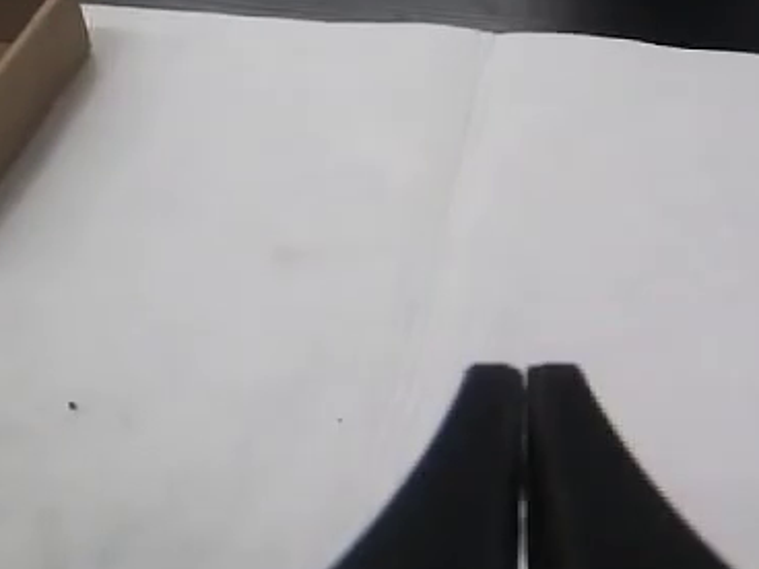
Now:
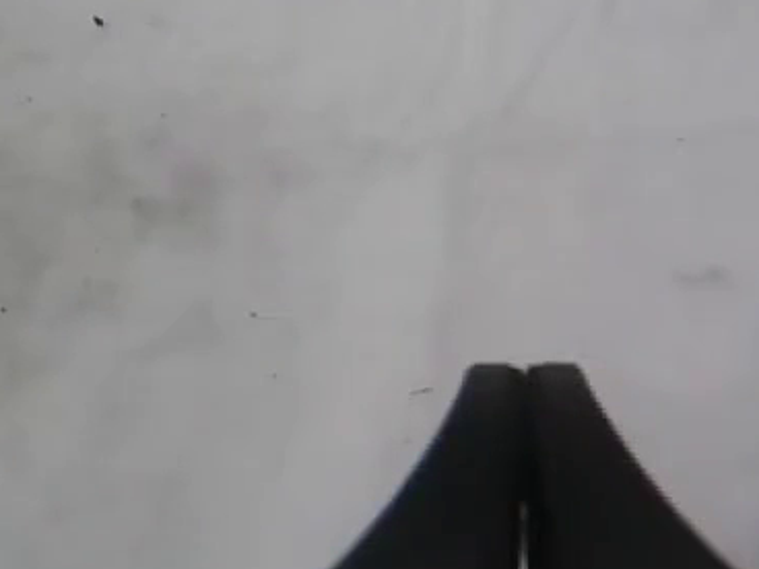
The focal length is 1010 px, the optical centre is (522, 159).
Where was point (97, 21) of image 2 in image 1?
[71, 406]
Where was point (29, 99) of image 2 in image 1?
out of view
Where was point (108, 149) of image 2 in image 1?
[59, 558]
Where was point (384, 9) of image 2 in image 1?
[338, 451]
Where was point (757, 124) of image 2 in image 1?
out of view
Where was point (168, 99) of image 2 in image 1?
[124, 512]
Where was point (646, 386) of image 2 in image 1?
out of view
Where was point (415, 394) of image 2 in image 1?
out of view
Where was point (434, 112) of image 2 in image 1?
out of view
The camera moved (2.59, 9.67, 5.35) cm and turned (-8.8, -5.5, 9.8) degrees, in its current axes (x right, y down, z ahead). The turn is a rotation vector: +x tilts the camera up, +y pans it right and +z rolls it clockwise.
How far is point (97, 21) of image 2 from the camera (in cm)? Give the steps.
In image 1: (71, 406)
Lens distortion: small
Corrected for the turn = (71, 406) rotated by (8.8, 5.5, -9.8) degrees = (226, 301)
Disparity in y = 301 - 21 = 280 px
Pixels from centre = 301 - 159 = 142 px
Depth = (focal length * move down - pixels from centre * move ahead) / disparity = (1010 * 9.67 - 142 * 5.35) / 280 = (9766.7 - 759.7) / 280 = 9007 / 280 = 32.2 cm
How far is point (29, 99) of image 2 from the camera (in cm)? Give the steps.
In image 1: out of view, so can't triangulate
Depth ~ 31.5 cm
